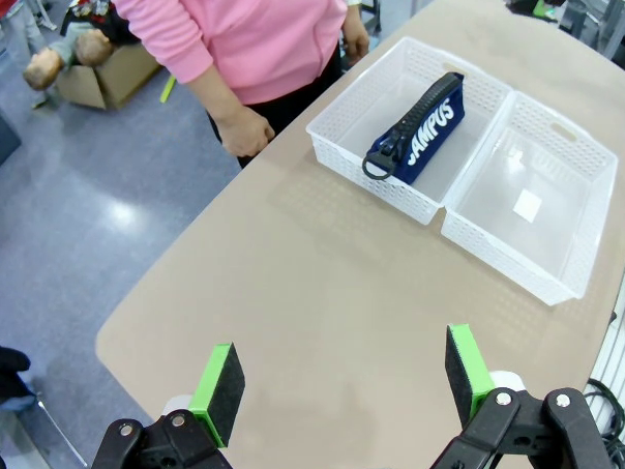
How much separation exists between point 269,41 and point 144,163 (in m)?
1.391

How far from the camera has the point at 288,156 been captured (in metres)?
0.575

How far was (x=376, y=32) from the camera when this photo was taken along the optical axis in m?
2.043

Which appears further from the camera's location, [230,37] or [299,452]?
[230,37]

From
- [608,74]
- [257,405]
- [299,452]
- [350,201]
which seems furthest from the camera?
[608,74]

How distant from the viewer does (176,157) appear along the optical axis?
5.750ft

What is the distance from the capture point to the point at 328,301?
47.1 centimetres

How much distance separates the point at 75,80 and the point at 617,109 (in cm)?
246.4

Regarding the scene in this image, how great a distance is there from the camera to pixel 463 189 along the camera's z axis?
488mm

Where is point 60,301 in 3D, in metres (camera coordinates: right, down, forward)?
(-1.157, 0.306, 1.438)

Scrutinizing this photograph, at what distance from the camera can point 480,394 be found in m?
0.092

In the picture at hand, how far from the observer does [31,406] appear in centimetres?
120.9

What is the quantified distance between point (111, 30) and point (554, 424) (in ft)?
7.635

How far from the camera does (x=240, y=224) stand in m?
0.527

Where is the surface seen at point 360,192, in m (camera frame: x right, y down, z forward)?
(0.070, -0.062, 0.540)

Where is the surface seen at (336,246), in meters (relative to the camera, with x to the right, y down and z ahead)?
(0.033, 0.017, 0.505)

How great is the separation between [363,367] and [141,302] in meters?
0.311

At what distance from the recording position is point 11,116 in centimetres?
211.7

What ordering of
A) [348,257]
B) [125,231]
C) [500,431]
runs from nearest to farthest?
[500,431]
[348,257]
[125,231]

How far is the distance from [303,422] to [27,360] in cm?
150.1

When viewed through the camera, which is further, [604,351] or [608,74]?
[608,74]

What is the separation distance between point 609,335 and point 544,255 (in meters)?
0.287
